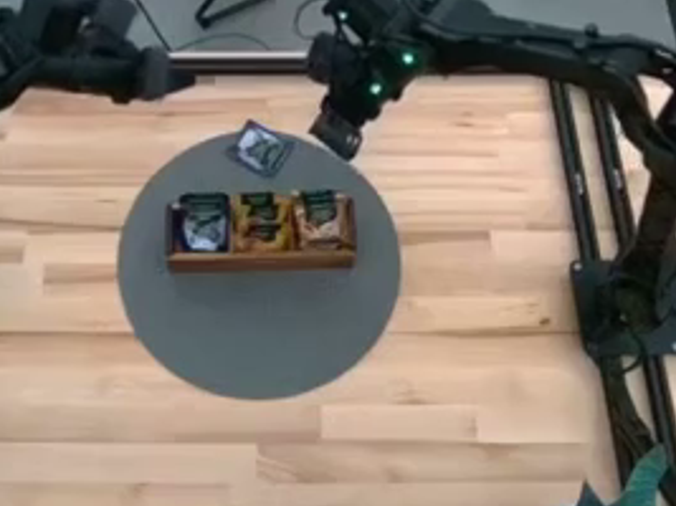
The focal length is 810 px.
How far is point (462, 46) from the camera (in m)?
0.804
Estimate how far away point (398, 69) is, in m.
0.897
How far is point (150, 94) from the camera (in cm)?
83.8
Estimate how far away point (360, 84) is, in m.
0.934
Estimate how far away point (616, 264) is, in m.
0.916
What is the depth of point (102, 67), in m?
0.874
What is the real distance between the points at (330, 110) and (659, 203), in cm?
35.6
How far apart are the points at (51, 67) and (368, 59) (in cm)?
35.2
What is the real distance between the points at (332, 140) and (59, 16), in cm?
32.6
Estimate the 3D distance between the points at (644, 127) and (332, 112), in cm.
33.4
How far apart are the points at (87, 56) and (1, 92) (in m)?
0.109
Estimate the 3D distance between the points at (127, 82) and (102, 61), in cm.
3.7
